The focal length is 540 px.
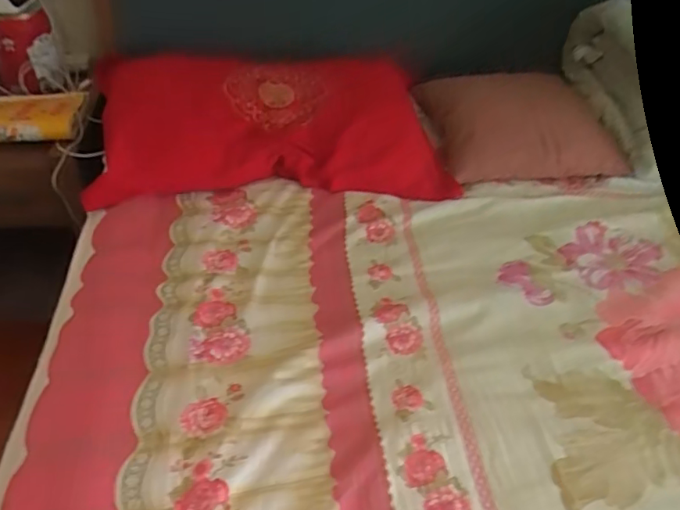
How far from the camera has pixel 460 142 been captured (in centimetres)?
115.9

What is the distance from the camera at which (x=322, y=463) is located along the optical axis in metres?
0.667

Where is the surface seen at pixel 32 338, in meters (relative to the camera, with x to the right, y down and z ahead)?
(-0.680, 0.184, 1.191)

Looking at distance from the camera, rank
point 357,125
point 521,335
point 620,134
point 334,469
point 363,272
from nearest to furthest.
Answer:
point 334,469, point 521,335, point 363,272, point 357,125, point 620,134

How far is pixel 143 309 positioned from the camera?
82.9 cm

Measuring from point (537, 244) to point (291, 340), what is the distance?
0.512 m

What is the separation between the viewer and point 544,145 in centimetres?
115.3

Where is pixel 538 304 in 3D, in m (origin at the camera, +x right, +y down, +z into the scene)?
(0.329, 0.082, 0.891)

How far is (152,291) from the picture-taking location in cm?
84.9

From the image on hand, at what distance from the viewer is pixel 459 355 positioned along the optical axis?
80.8 centimetres

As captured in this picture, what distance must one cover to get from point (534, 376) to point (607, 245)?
1.239ft

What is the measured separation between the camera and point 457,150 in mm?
1155

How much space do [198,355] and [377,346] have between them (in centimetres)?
26.2

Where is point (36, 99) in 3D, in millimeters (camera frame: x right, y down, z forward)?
(-624, -319, 1107)

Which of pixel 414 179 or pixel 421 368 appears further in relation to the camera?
pixel 414 179

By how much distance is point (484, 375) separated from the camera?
78.8 cm

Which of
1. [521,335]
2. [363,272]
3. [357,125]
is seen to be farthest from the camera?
[357,125]

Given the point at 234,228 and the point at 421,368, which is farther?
the point at 234,228

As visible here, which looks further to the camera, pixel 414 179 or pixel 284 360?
pixel 414 179

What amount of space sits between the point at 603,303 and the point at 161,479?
73.2cm

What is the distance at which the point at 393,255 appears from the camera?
0.967 m

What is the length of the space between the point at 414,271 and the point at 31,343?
86.3 cm

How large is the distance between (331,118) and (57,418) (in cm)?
73.6
